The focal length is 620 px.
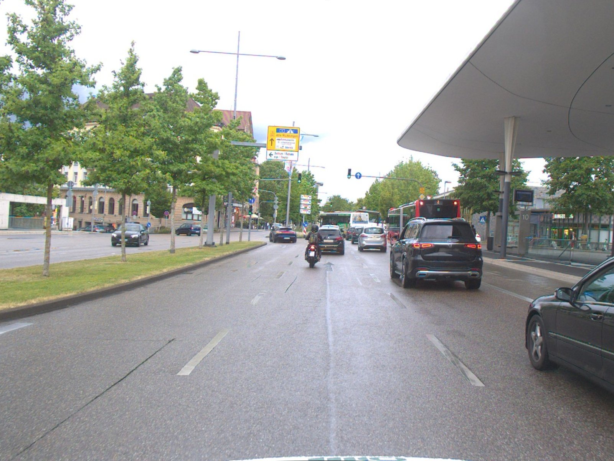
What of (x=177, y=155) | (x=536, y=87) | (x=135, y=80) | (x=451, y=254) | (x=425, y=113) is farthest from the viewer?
(x=425, y=113)

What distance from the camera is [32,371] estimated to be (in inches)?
256

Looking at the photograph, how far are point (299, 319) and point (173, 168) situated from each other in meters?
18.0

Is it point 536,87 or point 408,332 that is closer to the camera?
point 408,332

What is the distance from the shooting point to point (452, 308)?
12.1 m

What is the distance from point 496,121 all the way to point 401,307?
24.5m

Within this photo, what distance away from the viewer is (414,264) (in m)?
15.6

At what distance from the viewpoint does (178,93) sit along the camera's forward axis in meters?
27.1

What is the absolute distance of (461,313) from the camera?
38.1 ft

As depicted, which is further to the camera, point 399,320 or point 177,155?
point 177,155

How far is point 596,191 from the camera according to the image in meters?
56.8

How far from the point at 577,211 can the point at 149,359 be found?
200 feet

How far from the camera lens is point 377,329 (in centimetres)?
955

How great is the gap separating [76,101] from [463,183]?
189 feet

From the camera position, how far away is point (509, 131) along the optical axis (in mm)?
32371

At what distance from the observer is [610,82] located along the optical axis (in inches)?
945

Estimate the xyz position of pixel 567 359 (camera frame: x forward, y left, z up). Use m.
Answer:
(6.39, -2.72, -1.28)

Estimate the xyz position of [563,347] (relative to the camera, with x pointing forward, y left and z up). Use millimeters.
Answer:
(6306, -2641, -1144)

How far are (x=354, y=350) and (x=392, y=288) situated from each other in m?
8.30

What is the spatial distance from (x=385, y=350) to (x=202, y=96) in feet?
86.5

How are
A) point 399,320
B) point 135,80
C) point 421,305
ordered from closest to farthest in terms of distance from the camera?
point 399,320 < point 421,305 < point 135,80

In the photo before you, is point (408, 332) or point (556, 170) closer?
point (408, 332)

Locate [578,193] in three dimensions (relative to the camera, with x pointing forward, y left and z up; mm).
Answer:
(56709, -25164, 3258)
